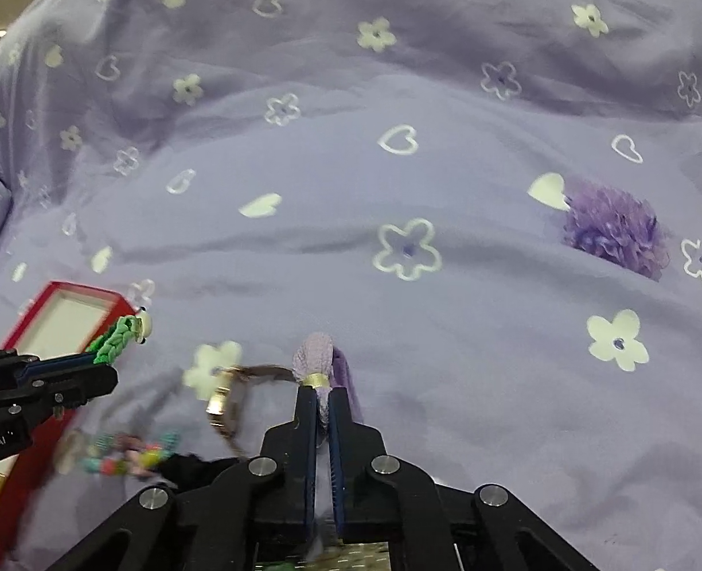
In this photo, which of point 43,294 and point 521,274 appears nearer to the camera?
point 521,274

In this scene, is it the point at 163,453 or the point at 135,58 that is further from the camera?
the point at 135,58

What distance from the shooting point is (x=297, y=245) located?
254 millimetres

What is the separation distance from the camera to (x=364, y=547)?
4.70 inches

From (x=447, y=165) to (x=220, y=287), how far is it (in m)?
0.210

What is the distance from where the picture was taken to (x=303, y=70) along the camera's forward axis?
357 mm

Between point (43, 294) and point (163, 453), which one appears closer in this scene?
point (163, 453)

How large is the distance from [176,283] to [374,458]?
0.250 meters

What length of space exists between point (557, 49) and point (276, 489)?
41.1 cm

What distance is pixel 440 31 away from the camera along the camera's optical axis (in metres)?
0.294

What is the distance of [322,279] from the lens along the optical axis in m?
0.229

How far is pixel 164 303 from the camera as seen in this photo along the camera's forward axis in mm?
264

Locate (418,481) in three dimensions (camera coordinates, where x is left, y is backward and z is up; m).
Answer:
(-0.016, -0.071, -0.044)

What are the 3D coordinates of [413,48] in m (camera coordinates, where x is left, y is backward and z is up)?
(-0.074, -0.316, 0.256)

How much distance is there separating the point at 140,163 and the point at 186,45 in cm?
17.7

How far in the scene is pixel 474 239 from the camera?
21.5cm

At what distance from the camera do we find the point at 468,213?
0.245 metres
